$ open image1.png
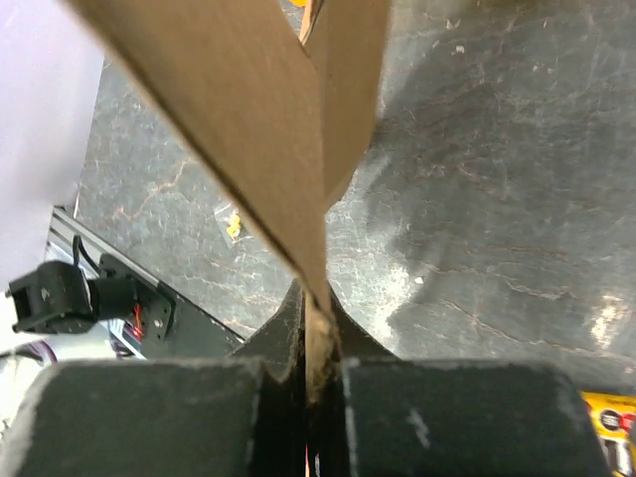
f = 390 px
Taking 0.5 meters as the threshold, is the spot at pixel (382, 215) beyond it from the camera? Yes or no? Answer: No
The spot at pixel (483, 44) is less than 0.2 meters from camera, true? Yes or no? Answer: No
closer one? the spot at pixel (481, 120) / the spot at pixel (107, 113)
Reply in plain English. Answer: Measured from the camera, the closer of the spot at pixel (481, 120) and the spot at pixel (107, 113) is the spot at pixel (481, 120).
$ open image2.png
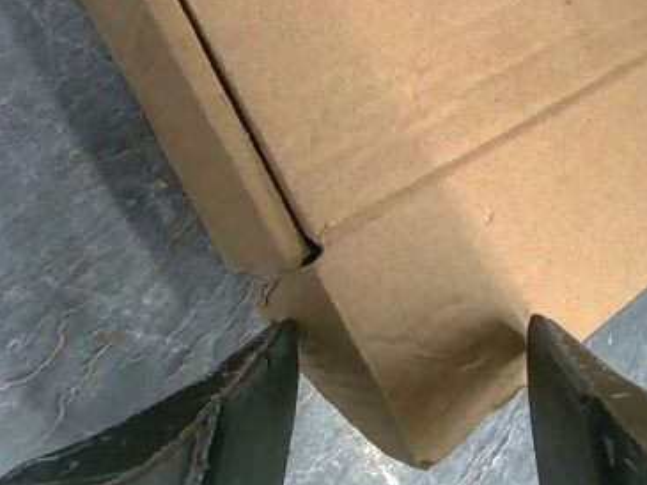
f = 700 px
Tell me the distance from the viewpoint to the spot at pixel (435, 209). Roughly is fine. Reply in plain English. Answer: The estimated depth of the spot at pixel (435, 209) from the camera is 0.14 meters.
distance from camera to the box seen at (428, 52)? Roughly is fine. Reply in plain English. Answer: Seen from the camera, the box seen at (428, 52) lies at a depth of 0.14 meters.
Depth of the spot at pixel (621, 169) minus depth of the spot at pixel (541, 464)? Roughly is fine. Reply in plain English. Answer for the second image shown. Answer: With the spot at pixel (541, 464) set to zero depth, the spot at pixel (621, 169) sits at 0.04 meters.
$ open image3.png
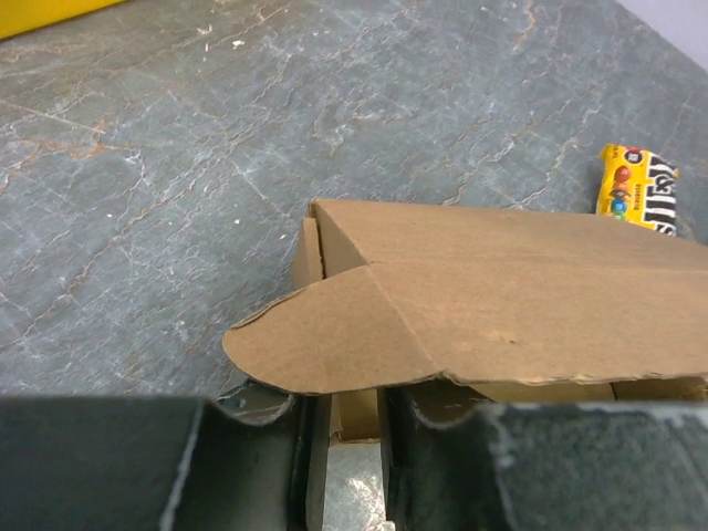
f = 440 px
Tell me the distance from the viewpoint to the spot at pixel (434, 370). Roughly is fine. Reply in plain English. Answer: The spot at pixel (434, 370) appears at a camera distance of 0.08 meters.
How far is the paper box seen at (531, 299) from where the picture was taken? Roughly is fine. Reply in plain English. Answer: The paper box seen at (531, 299) is at a depth of 0.10 meters.
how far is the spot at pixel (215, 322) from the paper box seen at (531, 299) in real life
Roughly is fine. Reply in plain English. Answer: From the paper box seen at (531, 299) to the spot at pixel (215, 322) it is 0.15 meters.
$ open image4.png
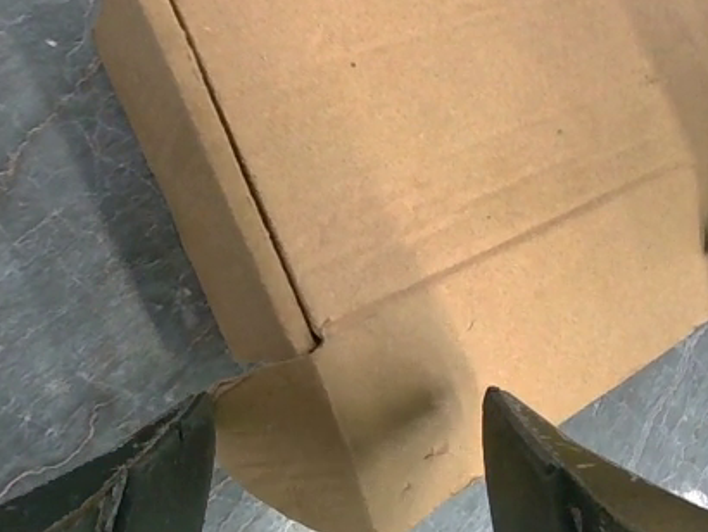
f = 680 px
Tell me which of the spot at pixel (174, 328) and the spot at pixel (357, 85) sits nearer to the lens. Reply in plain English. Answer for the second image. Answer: Of the spot at pixel (174, 328) and the spot at pixel (357, 85), nearest the camera position is the spot at pixel (357, 85).
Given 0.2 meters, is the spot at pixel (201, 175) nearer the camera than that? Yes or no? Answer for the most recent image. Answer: Yes
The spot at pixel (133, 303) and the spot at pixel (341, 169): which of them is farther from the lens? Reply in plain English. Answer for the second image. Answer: Out of the spot at pixel (133, 303) and the spot at pixel (341, 169), the one further from the camera is the spot at pixel (133, 303).
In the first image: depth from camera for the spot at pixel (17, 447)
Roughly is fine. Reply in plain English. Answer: The z-distance from the camera to the spot at pixel (17, 447) is 0.03 meters.
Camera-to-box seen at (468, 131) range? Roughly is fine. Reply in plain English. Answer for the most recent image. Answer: The distance between the lens and the box seen at (468, 131) is 0.16 meters.
